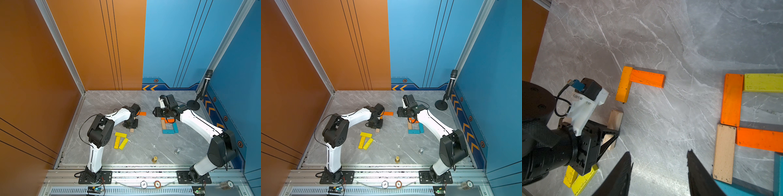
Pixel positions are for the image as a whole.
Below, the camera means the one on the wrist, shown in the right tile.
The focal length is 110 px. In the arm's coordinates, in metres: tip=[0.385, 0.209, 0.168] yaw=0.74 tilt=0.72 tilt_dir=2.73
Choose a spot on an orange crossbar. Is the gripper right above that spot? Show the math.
Orange crossbar: pixel (772, 141)
Going straight down, the gripper lands at: (684, 133)
Gap right in the picture ≈ 0.141 m
Gap up in the picture ≈ -0.003 m
Picture right, in the arm's axes = (cos(yaw), sin(yaw)) = (cos(0.74), sin(0.74)) = (0.738, 0.674)
Picture up, in the arm's axes = (-sin(yaw), cos(yaw)) = (-0.674, 0.738)
Move = gap right × picture right + gap up × picture up = 0.141 × (0.738, 0.674) + (-0.003) × (-0.674, 0.738) = (0.106, 0.093) m
Target = tip + move = (0.385, 0.209) + (0.106, 0.093) = (0.491, 0.302) m
Length of the move = √(0.106² + 0.093²) = 0.141 m
Lined up (within 0.02 m)? 0.141 ≥ 0.02, so no
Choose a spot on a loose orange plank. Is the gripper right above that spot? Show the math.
Loose orange plank: pixel (647, 78)
Going straight down, the gripper lands at: (684, 133)
Gap right in the picture ≈ -0.083 m
Gap up in the picture ≈ 0.118 m
Picture right, in the arm's axes = (cos(yaw), sin(yaw)) = (cos(0.74), sin(0.74)) = (0.738, 0.674)
Picture up, in the arm's axes = (-sin(yaw), cos(yaw)) = (-0.674, 0.738)
Move = gap right × picture right + gap up × picture up = -0.083 × (0.738, 0.674) + 0.118 × (-0.674, 0.738) = (-0.141, 0.031) m
Target = tip + move = (0.385, 0.209) + (-0.141, 0.031) = (0.244, 0.240) m
Length of the move = √((-0.141)² + 0.031²) = 0.144 m
Lined up (within 0.02 m)? 0.144 ≥ 0.02, so no
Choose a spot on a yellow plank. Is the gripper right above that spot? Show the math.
Yellow plank: pixel (779, 83)
Going straight down, the gripper lands at: (684, 133)
Gap right in the picture ≈ 0.162 m
Gap up in the picture ≈ 0.085 m
Picture right, in the arm's axes = (cos(yaw), sin(yaw)) = (cos(0.74), sin(0.74)) = (0.738, 0.674)
Picture up, in the arm's axes = (-sin(yaw), cos(yaw)) = (-0.674, 0.738)
Move = gap right × picture right + gap up × picture up = 0.162 × (0.738, 0.674) + 0.085 × (-0.674, 0.738) = (0.062, 0.172) m
Target = tip + move = (0.385, 0.209) + (0.062, 0.172) = (0.447, 0.381) m
Length of the move = √(0.062² + 0.172²) = 0.183 m
Lined up (within 0.02 m)? 0.183 ≥ 0.02, so no
